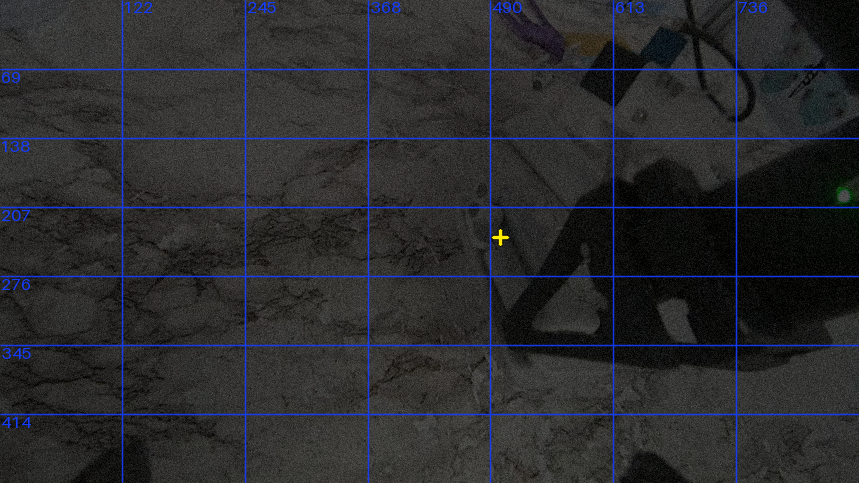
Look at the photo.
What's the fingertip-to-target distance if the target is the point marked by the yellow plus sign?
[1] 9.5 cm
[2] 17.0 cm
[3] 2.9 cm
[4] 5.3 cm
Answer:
[2]
